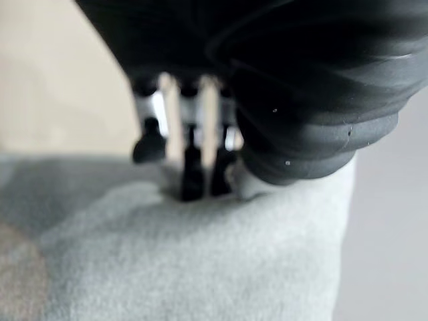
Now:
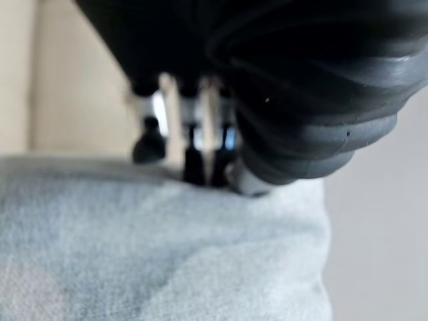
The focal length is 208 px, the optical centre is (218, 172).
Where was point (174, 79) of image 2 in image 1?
on the gripper
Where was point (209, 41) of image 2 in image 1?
on the gripper
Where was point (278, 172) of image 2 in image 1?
on the gripper
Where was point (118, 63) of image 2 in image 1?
on the gripper
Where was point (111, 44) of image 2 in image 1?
on the gripper
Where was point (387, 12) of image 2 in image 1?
on the gripper
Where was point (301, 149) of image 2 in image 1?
on the gripper
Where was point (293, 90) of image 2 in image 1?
on the gripper
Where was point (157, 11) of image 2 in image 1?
on the gripper
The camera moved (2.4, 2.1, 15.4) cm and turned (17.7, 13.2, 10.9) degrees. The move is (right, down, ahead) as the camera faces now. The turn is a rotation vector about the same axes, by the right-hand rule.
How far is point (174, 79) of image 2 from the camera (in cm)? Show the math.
Match in image 1: it moves with the camera, so can't triangulate
Depth ≈ 9.6 cm
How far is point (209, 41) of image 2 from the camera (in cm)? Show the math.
Match in image 1: it moves with the camera, so can't triangulate
Depth ≈ 6.2 cm
